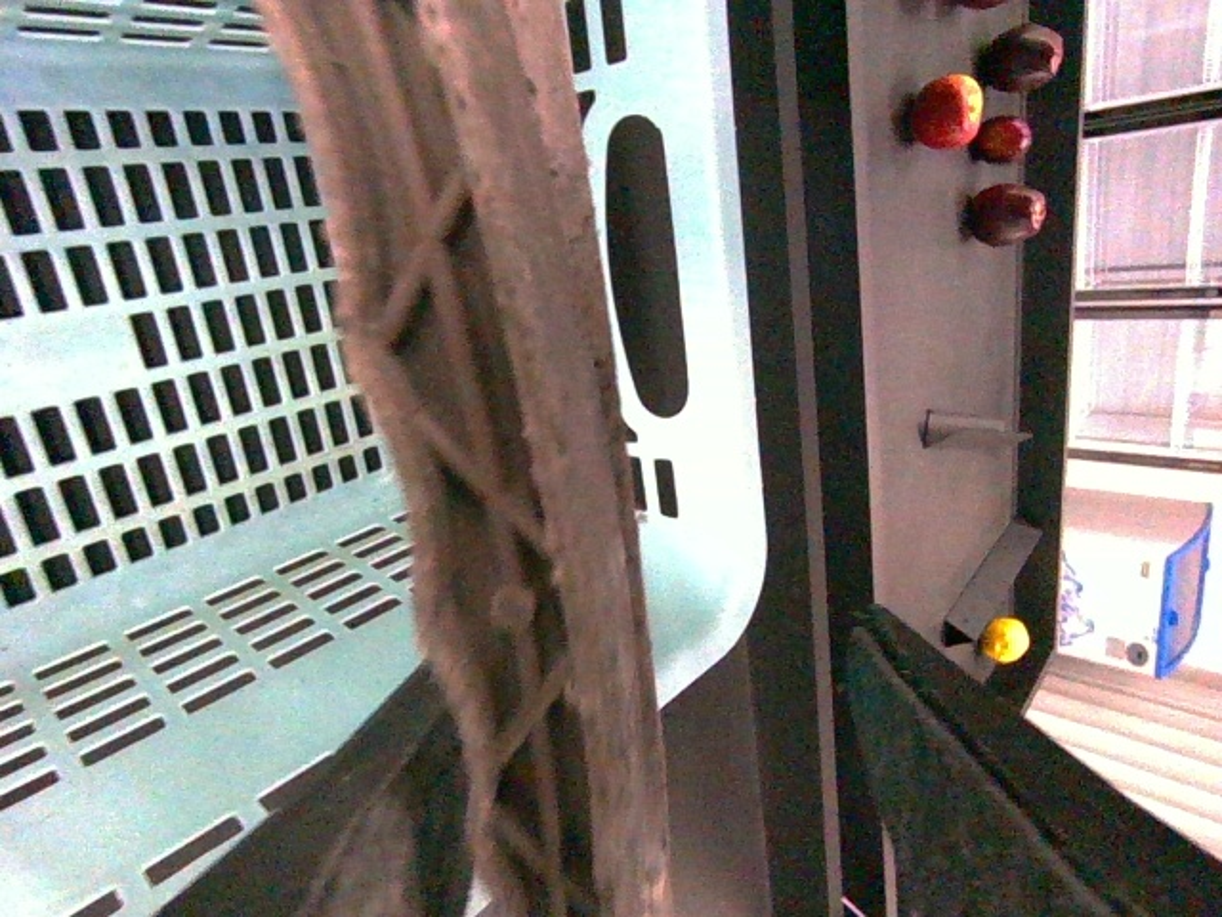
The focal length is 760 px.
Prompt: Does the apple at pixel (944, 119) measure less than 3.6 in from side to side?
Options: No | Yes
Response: Yes

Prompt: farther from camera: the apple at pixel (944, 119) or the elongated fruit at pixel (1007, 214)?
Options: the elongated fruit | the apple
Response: the elongated fruit

